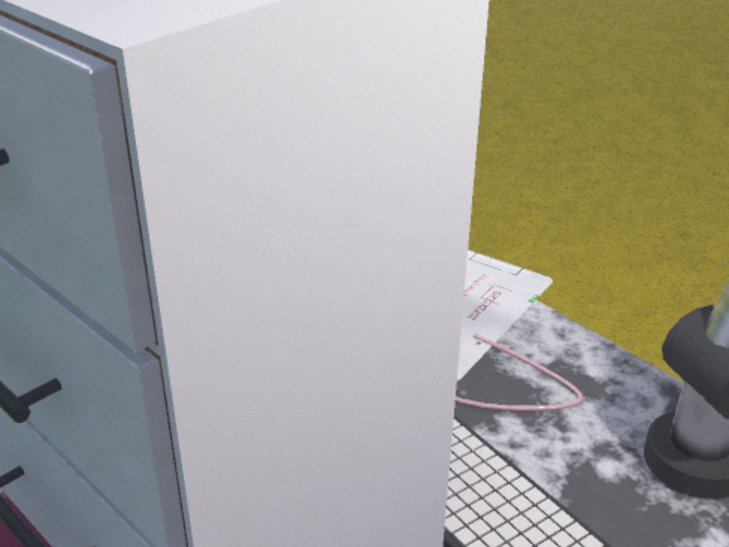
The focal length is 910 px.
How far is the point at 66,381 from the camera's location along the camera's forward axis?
0.53 metres

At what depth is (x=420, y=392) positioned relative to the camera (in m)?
0.64

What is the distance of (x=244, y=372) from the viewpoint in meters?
0.49

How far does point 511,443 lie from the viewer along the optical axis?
3.453 ft

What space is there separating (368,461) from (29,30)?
35.8cm

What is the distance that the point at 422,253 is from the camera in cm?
56.8

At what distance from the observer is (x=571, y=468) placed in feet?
3.35

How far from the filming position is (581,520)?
959 millimetres

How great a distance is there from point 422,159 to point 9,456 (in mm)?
411

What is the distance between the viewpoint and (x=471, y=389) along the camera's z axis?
113.0 cm

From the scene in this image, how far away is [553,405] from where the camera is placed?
1099 mm

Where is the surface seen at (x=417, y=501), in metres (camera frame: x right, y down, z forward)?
(0.040, 0.174, 0.699)

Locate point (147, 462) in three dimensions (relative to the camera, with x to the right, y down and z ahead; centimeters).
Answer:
(-11.7, 10.2, 48.4)

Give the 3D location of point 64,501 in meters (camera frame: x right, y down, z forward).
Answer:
(-0.213, 0.162, 0.632)
